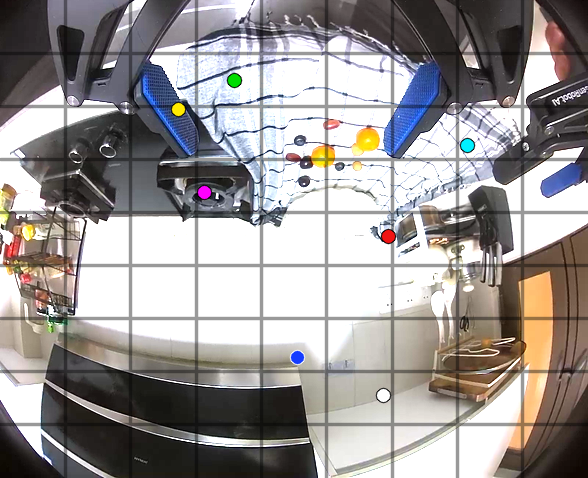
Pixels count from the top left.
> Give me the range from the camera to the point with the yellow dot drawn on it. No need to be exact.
Roughly 9 cm from the viewpoint.
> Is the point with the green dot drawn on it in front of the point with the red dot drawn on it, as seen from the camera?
Yes
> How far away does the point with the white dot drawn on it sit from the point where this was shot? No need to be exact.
It's 58 cm away.
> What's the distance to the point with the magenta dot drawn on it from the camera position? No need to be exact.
48 cm or so.
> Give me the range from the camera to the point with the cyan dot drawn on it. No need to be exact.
It's 38 cm away.
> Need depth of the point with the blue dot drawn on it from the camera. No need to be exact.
It's roughly 62 cm from the lens.
